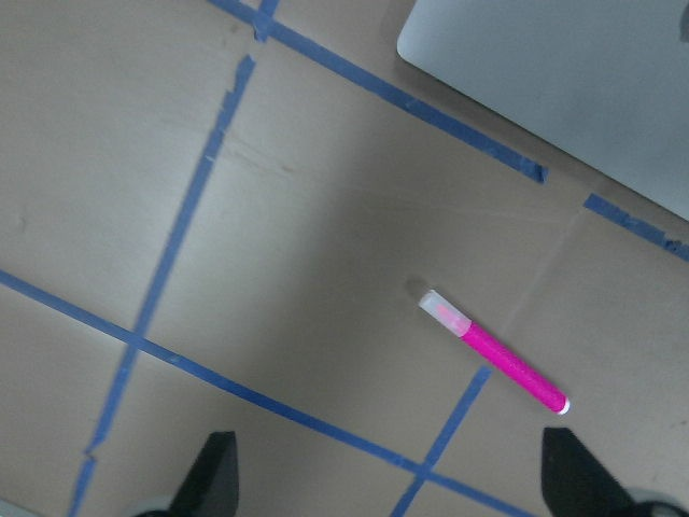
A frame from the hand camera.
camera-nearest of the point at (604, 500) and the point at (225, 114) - The point at (604, 500)
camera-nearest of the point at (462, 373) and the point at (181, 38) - The point at (181, 38)
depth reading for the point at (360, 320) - 37 cm
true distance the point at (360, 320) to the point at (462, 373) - 9 cm
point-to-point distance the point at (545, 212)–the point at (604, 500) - 26 cm
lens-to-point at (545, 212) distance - 34 cm
